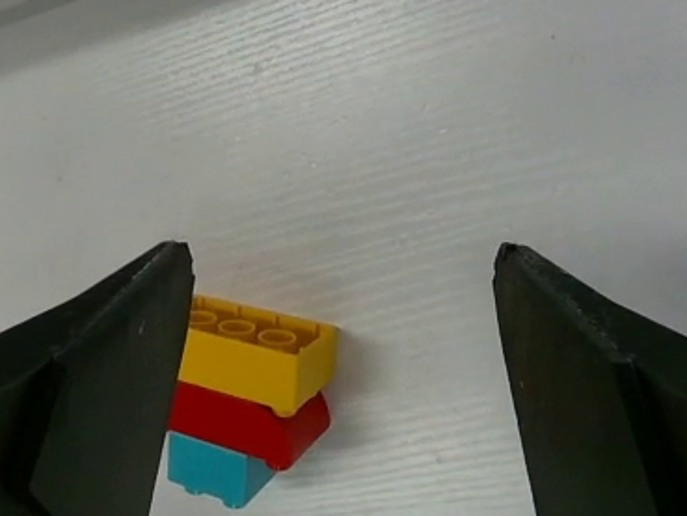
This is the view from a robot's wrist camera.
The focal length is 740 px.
Input: If the items were numbered upward starting from the bottom of the picture, which of the yellow lego located at 254,354 or the teal-blue brick located at 207,468 gets the larger number?
Output: The yellow lego
Input: For a loop over y counting down from height-1 in top-left-origin pixel coordinates, which is reached first, the teal-blue brick located at 207,468 or the yellow lego located at 254,354?
Output: The teal-blue brick
